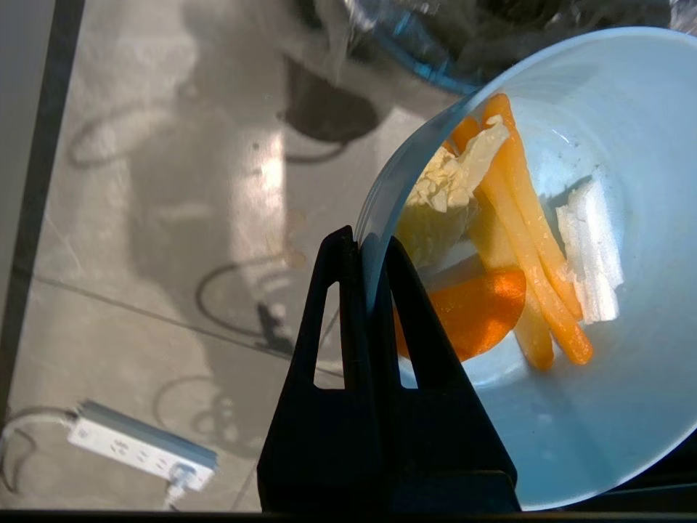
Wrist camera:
**Which of the point at (115, 342) and the point at (262, 139) is at the front, depth-wise?**
The point at (262, 139)

**How far back from the lens is the point at (51, 286)?**
0.564 metres

**Please report the distance between the lens and the point at (33, 195).**
0.513 metres

**Of the two, the point at (192, 123) and the point at (112, 398), which one is farther back?**
The point at (112, 398)

**How far into the scene is the point at (120, 442), counting from the camera?**
0.646 metres

